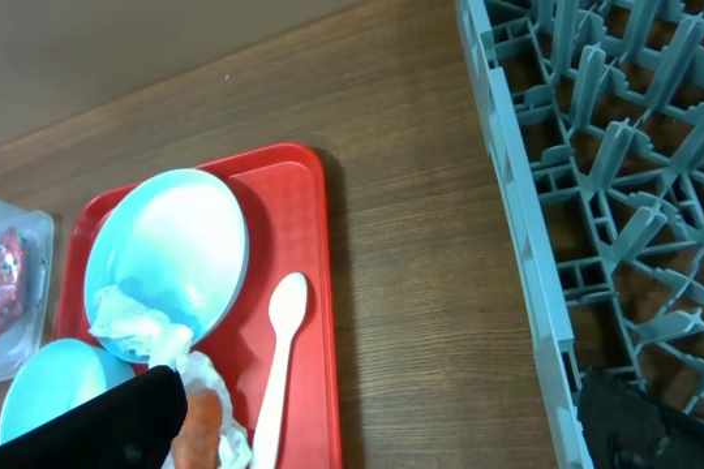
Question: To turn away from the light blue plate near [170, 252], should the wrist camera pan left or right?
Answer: right

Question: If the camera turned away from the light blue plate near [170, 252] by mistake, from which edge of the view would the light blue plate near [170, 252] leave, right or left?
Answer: left

